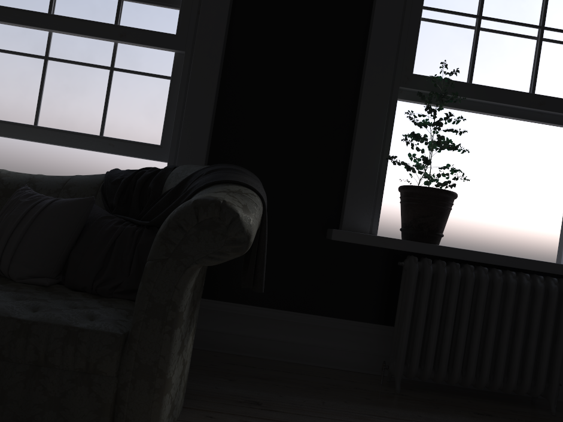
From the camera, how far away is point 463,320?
318 cm

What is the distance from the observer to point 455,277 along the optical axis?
318 cm

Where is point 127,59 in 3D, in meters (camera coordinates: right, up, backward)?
(-1.01, 1.00, -3.52)

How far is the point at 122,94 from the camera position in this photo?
351cm

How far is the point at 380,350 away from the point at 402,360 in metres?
0.37

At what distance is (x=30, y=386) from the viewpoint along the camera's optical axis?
72.1 inches

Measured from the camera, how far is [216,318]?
3493 mm

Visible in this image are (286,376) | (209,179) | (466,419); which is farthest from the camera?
(286,376)

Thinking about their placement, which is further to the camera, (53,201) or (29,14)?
(29,14)

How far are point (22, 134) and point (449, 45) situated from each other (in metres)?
2.85

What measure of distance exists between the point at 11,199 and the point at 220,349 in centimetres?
158

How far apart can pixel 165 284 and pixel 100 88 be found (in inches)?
83.3

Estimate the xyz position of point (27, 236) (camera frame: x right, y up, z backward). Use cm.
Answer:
(-115, -12, -241)

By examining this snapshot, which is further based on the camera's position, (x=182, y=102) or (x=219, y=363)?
(x=182, y=102)

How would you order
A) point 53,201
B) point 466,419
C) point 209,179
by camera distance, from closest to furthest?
1. point 209,179
2. point 53,201
3. point 466,419

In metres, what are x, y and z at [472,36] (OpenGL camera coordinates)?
(1.27, 1.16, -3.52)

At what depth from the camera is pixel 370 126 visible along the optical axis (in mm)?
3435

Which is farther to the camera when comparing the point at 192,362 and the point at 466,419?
the point at 192,362

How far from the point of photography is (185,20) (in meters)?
3.45

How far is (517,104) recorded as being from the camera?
11.5 ft

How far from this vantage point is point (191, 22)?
345 cm

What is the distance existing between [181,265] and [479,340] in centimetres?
211

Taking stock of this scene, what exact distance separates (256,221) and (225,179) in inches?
13.9
